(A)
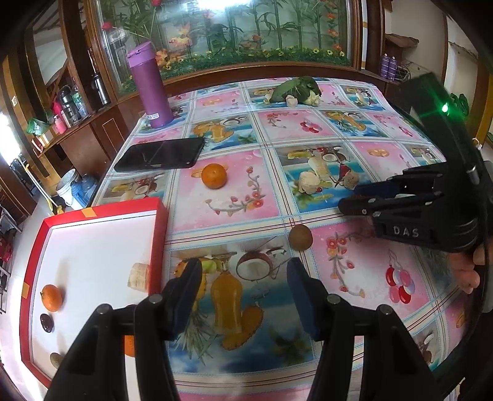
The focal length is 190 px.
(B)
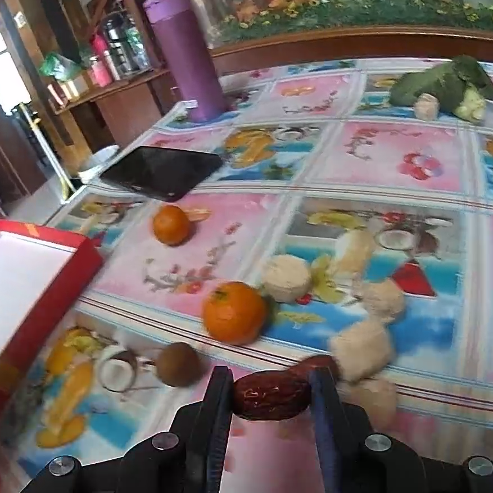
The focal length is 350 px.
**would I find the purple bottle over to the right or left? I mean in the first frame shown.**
left

